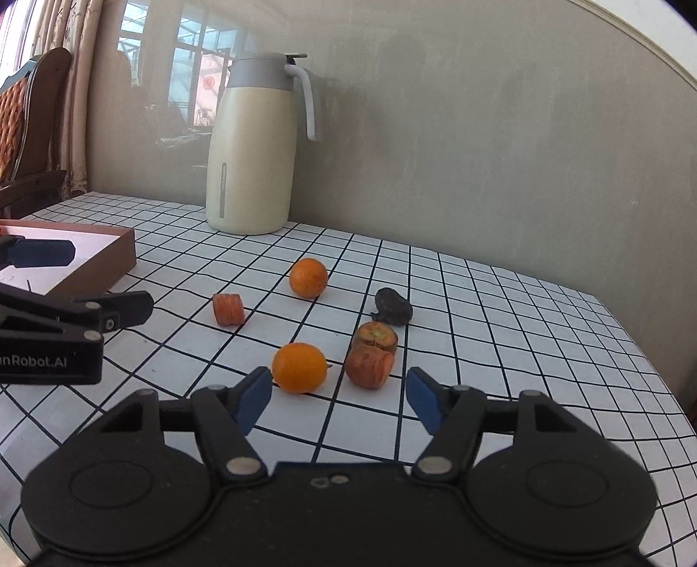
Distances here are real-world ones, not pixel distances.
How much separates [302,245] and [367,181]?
16.8 centimetres

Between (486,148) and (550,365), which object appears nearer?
(550,365)

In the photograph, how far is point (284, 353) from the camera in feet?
0.69

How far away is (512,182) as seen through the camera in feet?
1.52

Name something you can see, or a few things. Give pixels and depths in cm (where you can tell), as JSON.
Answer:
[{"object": "dark fruit", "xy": [393, 306], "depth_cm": 29.8}, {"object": "tray", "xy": [87, 261], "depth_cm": 23.3}, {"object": "wooden chair", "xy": [31, 130]}]

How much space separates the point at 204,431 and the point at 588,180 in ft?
2.07

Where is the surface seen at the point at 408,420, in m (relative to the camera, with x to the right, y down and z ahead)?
(0.046, 0.085, 0.206)

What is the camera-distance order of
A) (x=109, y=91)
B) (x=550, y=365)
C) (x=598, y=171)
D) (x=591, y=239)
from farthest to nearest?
1. (x=109, y=91)
2. (x=591, y=239)
3. (x=598, y=171)
4. (x=550, y=365)

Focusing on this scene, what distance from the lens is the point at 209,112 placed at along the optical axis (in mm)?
512

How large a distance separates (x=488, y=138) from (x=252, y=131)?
36.4 cm

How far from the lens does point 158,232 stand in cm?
42.9

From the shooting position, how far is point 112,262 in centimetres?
27.9

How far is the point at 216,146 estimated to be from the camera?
40.5cm

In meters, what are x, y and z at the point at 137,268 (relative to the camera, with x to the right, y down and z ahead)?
(-0.240, -0.033, 0.329)

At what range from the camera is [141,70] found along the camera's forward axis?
0.48 metres

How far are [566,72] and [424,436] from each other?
1.948ft

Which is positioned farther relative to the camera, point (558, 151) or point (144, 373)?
point (558, 151)

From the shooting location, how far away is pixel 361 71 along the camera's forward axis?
438mm
